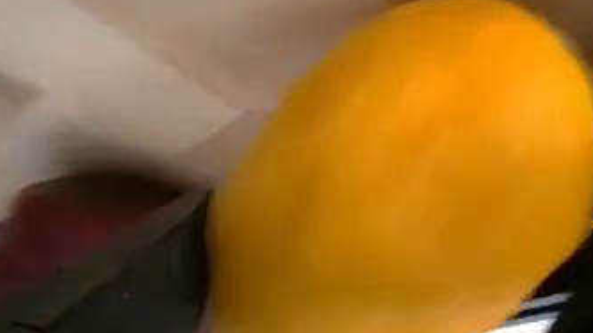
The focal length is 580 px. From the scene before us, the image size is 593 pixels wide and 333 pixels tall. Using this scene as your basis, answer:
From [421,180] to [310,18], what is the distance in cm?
4.6

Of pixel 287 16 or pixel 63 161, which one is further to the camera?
pixel 63 161

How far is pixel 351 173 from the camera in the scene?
9.1cm

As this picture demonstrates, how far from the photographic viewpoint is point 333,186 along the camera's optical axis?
3.60 inches

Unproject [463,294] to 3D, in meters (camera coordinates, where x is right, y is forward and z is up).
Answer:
(0.028, 0.096, -0.021)

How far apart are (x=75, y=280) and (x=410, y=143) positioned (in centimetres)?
4.9

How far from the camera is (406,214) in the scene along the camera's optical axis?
3.56 inches

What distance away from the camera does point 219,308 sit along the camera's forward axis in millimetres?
107

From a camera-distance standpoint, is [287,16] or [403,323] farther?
[287,16]

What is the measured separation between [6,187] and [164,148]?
0.219ft

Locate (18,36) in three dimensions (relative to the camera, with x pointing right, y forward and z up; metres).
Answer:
(-0.062, 0.137, 0.030)

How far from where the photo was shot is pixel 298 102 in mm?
100

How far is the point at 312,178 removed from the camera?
9.3cm

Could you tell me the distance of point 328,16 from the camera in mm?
117

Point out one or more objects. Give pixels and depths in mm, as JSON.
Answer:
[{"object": "yellow lemon", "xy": [406, 194], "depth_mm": 90}]

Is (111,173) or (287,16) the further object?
(111,173)

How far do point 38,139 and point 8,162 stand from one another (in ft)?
0.067

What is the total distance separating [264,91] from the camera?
0.140 metres
